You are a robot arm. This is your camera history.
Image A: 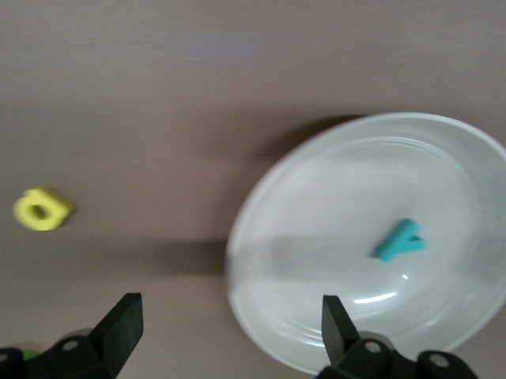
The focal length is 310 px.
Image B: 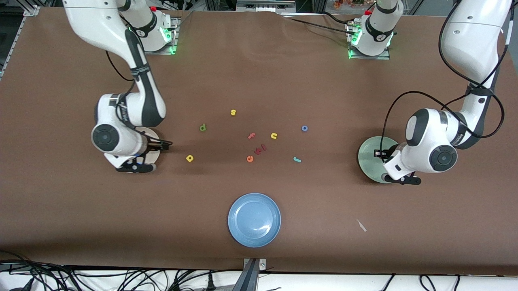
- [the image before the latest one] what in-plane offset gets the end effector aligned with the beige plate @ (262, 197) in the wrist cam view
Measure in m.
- 0.015 meters right / 0.053 meters up
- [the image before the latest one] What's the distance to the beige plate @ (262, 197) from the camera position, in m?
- roughly 0.179 meters
